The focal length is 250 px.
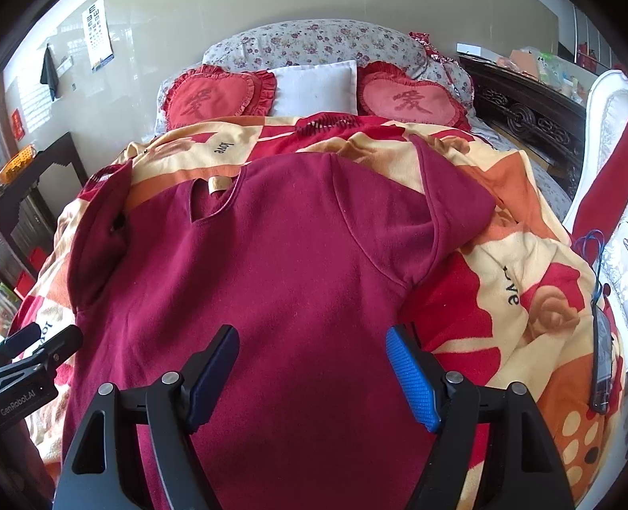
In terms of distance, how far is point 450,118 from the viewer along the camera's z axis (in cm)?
63.2

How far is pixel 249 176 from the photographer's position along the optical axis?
266 millimetres

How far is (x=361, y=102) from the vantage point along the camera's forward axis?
2.358ft

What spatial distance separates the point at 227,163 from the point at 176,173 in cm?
8.7

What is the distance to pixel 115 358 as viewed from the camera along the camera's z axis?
0.562 ft

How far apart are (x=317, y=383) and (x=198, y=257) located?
154 mm

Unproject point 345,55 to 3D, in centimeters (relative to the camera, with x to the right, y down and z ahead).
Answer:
(11.3, -72.6, 66.5)

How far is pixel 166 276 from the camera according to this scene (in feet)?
0.725

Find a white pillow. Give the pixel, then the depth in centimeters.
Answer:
[317, 90], 64.0 centimeters

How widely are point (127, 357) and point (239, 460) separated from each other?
0.479ft

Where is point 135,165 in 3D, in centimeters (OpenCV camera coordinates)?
(-38.1, -19.6, 39.8)

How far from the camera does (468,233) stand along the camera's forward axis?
0.727 ft

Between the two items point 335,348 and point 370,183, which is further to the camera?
point 370,183

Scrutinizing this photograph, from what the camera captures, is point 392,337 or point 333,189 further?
point 333,189

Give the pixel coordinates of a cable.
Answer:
[599,267]

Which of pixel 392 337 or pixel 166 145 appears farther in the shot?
pixel 166 145

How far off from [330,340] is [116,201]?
1.138 ft

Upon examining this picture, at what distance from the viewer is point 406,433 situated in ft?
0.431

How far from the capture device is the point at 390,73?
0.692 metres
